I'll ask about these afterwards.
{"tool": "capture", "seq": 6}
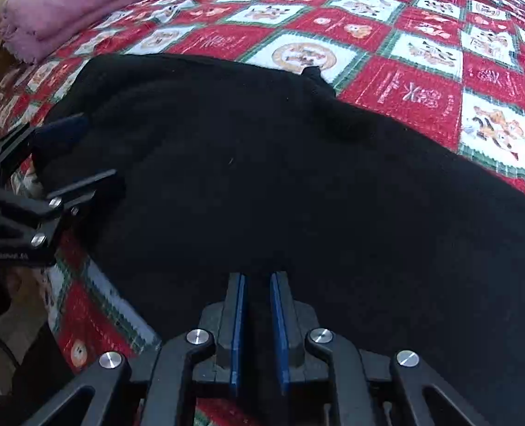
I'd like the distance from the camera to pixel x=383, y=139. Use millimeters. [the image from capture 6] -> 128
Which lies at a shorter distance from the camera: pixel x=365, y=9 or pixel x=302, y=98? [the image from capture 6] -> pixel x=302, y=98
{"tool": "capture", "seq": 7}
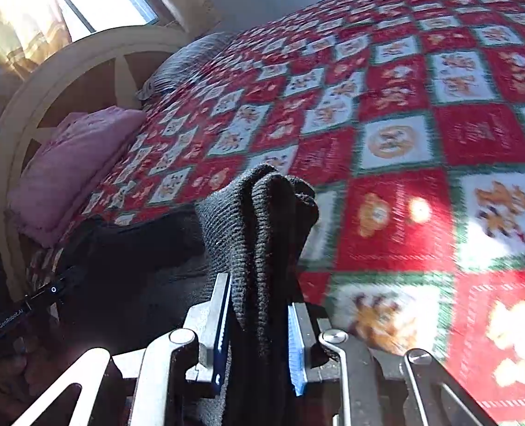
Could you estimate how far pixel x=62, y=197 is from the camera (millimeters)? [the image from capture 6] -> 136
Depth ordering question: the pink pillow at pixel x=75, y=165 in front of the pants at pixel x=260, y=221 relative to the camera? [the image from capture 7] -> no
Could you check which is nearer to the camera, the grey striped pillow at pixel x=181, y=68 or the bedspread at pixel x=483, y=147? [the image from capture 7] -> bedspread
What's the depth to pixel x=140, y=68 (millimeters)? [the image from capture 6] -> 195
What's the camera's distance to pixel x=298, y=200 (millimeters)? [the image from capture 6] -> 129
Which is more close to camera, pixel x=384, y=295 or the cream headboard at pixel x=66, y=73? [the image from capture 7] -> pixel x=384, y=295
